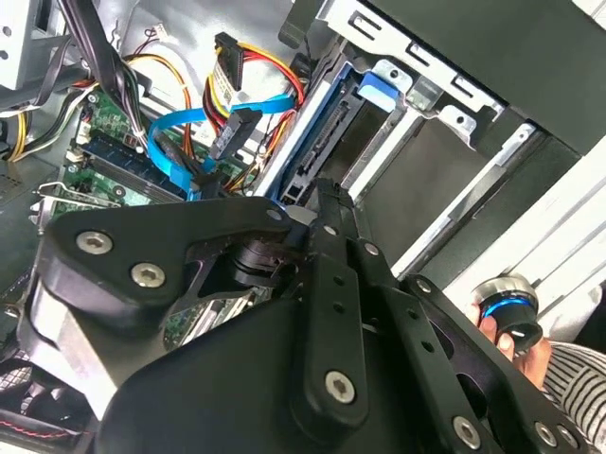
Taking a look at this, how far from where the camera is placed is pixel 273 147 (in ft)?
0.845

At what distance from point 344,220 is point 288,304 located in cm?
6.0

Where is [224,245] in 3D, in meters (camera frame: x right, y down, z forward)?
(-0.020, 0.005, 0.097)

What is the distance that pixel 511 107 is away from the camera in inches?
5.77

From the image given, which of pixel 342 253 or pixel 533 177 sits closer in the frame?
pixel 342 253

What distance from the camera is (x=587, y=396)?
50.3 cm

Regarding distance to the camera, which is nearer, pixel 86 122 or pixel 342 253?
pixel 342 253

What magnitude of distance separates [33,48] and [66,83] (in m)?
0.047

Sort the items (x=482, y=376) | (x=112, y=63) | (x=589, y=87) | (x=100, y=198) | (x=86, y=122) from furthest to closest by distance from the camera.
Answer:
(x=100, y=198), (x=86, y=122), (x=112, y=63), (x=589, y=87), (x=482, y=376)

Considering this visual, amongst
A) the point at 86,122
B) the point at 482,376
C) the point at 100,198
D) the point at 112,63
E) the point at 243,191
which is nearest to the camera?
the point at 482,376

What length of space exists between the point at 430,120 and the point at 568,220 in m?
0.196

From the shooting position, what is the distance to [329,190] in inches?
6.03

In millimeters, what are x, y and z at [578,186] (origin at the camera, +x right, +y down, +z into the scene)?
(261, -36, 350)

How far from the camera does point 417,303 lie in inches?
3.93

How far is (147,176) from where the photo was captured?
0.316 metres

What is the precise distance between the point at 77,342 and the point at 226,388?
0.092 ft

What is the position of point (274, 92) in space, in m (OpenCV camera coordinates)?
(-0.023, -0.111, 0.313)

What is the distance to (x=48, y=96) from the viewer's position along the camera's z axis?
23.4 centimetres

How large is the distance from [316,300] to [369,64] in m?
0.114

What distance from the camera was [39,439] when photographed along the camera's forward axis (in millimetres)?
301

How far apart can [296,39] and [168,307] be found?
0.367ft

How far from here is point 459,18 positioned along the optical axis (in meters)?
0.130

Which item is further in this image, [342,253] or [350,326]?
[342,253]
